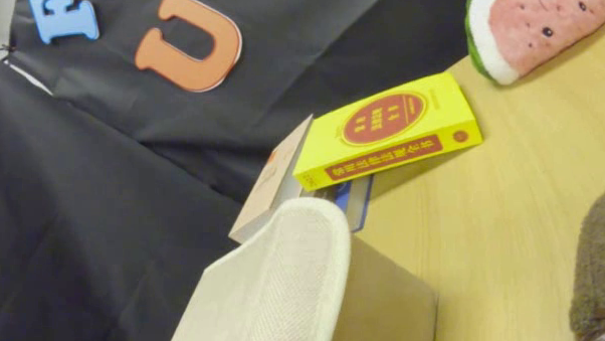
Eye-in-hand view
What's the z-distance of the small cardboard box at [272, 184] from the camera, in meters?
0.539 m
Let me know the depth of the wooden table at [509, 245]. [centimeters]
23.2 cm
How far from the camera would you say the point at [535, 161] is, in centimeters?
26.4 cm
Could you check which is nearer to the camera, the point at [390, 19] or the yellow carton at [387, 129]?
the yellow carton at [387, 129]
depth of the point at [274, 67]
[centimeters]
77.7 cm
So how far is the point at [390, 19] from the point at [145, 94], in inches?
30.1 in
